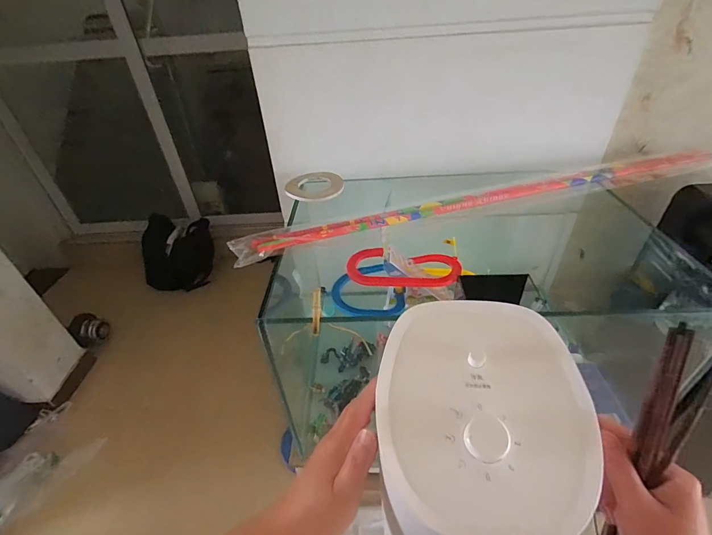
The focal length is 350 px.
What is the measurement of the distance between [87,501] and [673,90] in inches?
92.08

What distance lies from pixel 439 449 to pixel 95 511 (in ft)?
6.032

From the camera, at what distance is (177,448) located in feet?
5.412

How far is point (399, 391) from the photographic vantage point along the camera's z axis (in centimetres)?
28.1

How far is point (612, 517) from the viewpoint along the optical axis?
0.284m

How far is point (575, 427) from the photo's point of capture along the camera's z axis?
25.1 cm

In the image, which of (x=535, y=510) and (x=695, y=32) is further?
(x=695, y=32)

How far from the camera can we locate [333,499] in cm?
27.9

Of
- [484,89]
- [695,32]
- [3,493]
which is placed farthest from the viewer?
[3,493]

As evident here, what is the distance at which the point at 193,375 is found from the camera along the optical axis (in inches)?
71.30

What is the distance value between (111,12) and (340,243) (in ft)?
5.930

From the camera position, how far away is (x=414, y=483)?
9.64 inches

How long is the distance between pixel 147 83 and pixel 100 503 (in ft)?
6.986

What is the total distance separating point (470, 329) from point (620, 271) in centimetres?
91.4

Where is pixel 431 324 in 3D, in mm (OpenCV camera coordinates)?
(66, 49, 310)

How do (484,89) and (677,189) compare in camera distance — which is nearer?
(677,189)

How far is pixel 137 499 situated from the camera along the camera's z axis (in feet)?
5.007

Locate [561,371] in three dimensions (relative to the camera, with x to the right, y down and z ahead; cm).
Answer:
(15.7, 7.9, 27.1)

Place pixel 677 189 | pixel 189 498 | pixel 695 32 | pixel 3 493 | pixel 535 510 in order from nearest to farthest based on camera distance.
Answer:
pixel 535 510 < pixel 695 32 < pixel 677 189 < pixel 3 493 < pixel 189 498

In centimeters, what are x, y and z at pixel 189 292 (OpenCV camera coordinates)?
(-110.7, 16.8, 235.4)

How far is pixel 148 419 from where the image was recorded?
1.670 meters

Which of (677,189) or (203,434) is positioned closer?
(677,189)

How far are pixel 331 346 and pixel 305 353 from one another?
0.082 metres
